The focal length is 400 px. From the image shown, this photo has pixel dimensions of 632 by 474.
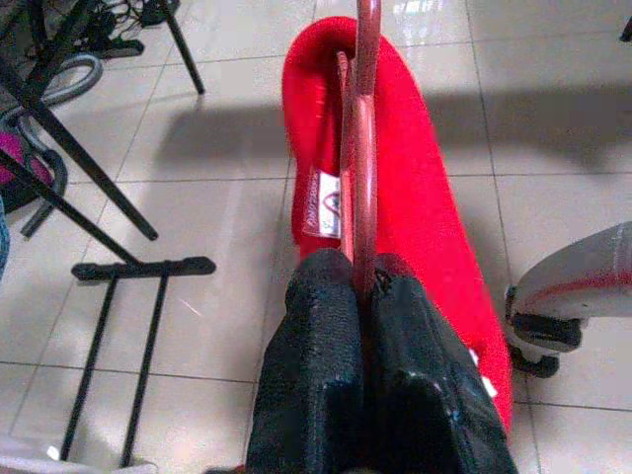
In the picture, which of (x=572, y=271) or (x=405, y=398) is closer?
(x=405, y=398)

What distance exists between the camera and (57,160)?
1235mm

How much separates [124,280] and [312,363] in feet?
3.70

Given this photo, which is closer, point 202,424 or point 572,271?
point 572,271

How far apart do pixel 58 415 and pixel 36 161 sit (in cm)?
70.5

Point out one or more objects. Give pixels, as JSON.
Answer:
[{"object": "red hanger", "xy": [357, 148]}]

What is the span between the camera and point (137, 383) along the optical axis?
3.013 ft

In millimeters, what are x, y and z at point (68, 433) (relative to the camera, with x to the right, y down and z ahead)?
(-560, 438, 889)

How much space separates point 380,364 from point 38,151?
149.8cm

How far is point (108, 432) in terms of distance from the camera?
876 mm

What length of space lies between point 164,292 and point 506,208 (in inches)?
34.87

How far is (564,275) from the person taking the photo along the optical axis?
1.690 ft

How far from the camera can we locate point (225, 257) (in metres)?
1.03

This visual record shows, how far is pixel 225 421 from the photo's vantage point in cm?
84.5

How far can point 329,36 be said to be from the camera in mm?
147

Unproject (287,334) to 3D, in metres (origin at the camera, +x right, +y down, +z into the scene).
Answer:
(-0.005, 0.016, 0.068)

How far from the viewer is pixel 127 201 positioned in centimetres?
96.8

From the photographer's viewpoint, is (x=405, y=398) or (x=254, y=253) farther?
(x=254, y=253)
